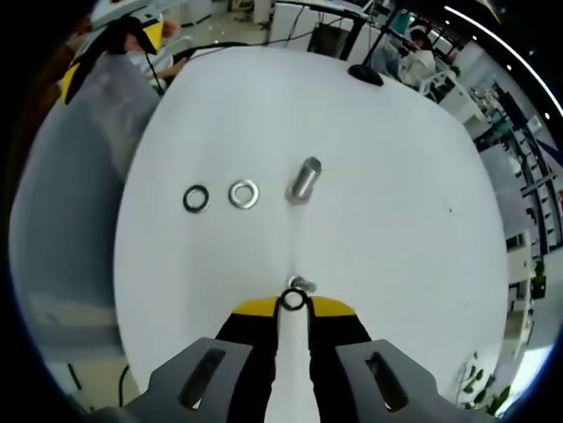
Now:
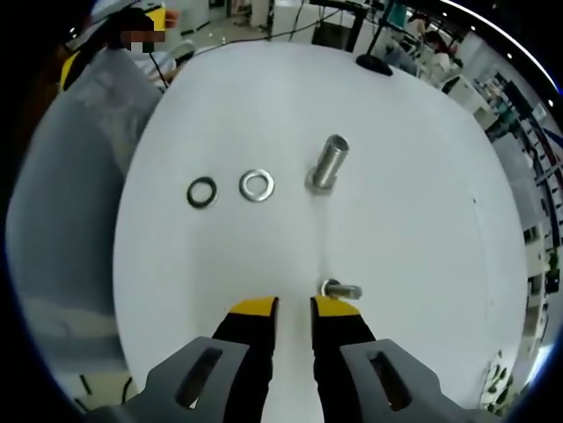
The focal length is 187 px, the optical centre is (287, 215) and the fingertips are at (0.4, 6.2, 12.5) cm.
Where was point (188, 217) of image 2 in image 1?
[183, 221]
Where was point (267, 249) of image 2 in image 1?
[251, 251]
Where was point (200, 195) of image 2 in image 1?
[194, 201]
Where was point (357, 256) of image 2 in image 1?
[327, 259]
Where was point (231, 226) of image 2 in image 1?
[221, 230]
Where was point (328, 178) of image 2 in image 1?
[305, 190]
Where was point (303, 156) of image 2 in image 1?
[286, 169]
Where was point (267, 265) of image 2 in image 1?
[251, 266]
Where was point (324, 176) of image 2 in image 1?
[301, 189]
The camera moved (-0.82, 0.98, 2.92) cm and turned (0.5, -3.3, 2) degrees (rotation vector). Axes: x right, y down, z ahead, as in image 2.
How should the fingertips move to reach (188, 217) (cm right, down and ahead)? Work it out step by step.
Same point in image 1: (183, 221)
Lens distortion: too large to triangulate
Depth by eye ≈ 16.8 cm
Right of the camera ≈ -9.9 cm
Down from the camera ≈ 0.2 cm
From the fingertips = (right, down, depth) − fingertips = (-9.9, 0.2, 16.8) − (0.4, 6.2, 12.5) = (-10.3, -6.0, 4.3) cm
Is that point where the fingertips would close? no
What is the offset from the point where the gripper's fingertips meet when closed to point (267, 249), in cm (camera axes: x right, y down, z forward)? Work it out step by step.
Same point in image 1: (251, 251)
Lens distortion: small
With the camera's turn undone = (251, 251) rotated by (-0.5, 3.3, -2) degrees = (263, 253)
Shift in x = 263 − 267 = -4 px, too small to triangulate
Depth by eye ≈ 16.6 cm
Right of the camera = (x − centre x) × depth ÷ focal length = (267 − 287) × 16.6 ÷ 187 = -1.8 cm
Down from the camera = (y − centre y) × depth ÷ focal length = (249 − 215) × 16.6 ÷ 187 = 3.0 cm
From the fingertips = (right, down, depth) − fingertips = (-1.8, 3.0, 16.6) − (0.4, 6.2, 12.5) = (-2.2, -3.2, 4.1) cm
Is that point where the fingertips would close? no
